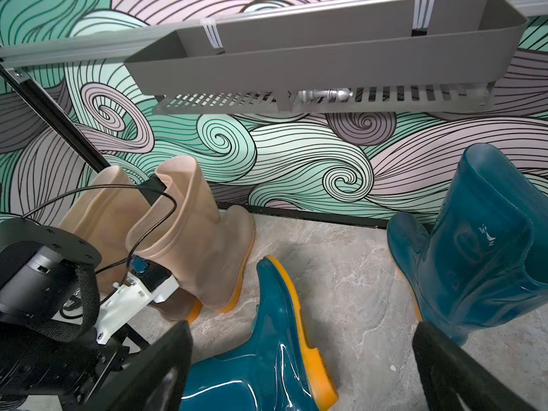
Question: To wedge a folded napkin into the gap between the blue boot at column 506, row 253 and the beige boot at column 200, row 244, which side of the beige boot at column 200, row 244 should it go against, from the camera's view: left or right?
Options: left | right
Answer: right

Question: Does the blue boot at column 506, row 253 fail to be nearer the lens than the beige boot at column 200, row 244?
Options: yes | no
Answer: no

Question: If a push sent the beige boot at column 200, row 244 sliding toward the blue boot at column 506, row 253, which direction would it head from the camera's viewpoint, right or left?
Options: left | right
Answer: right

